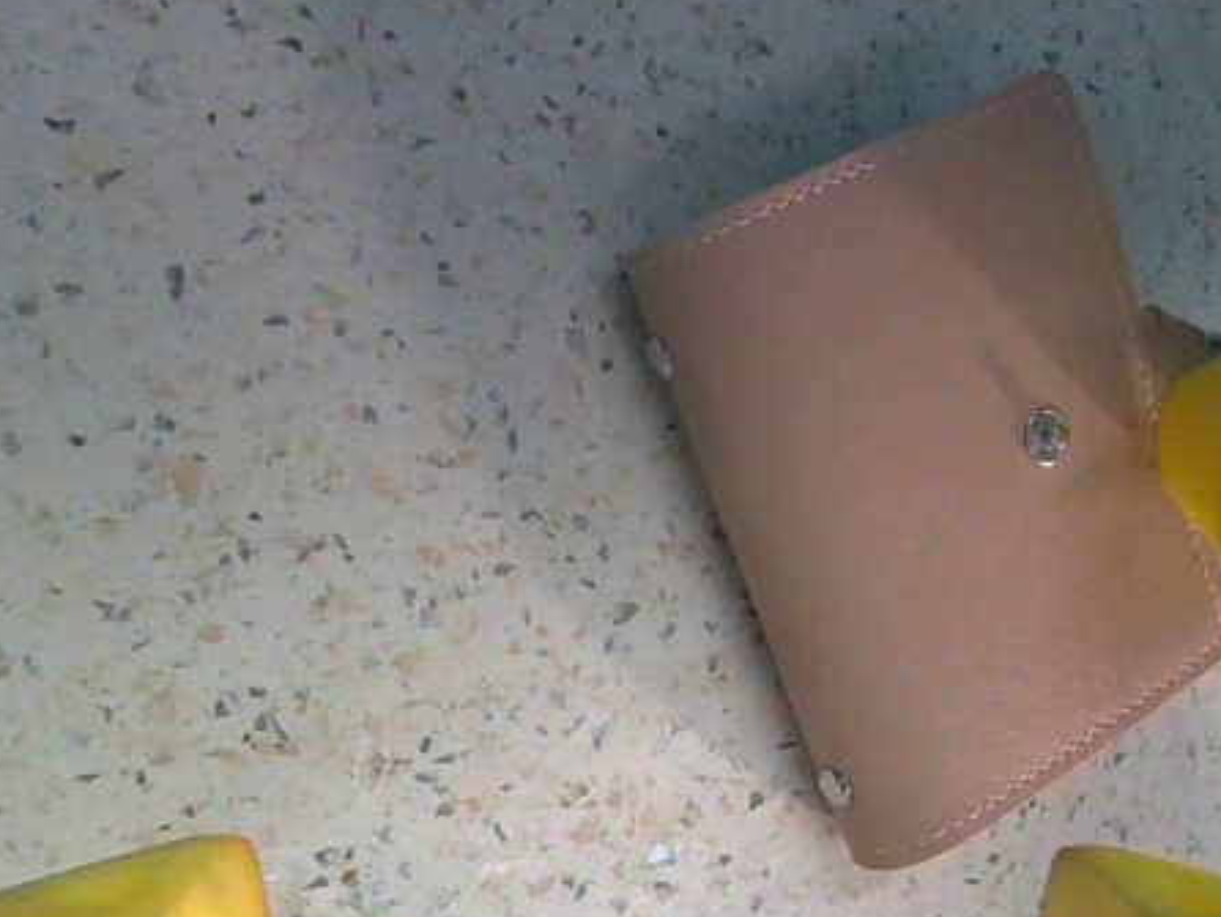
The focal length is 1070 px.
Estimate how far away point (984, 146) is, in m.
0.16
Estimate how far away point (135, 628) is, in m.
0.13
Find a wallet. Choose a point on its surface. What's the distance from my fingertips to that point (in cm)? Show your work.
Where the fingertips would meet: at (649, 902), depth ≈ 9.3 cm
Wallet: at (904, 346), depth ≈ 15.8 cm
Ahead = object depth - fingertip depth = 15.8 - 9.3 = 6.5 cm
Right of the fingertips ≈ 3.9 cm
Down from the fingertips ≈ -5.9 cm
Straight-line distance = sqrt(ahead^2 + right^2 + down^2) = sqrt(6.5^2 + 3.9^2 + (-5.9)^2) = 9.6 cm
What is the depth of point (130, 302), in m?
0.13
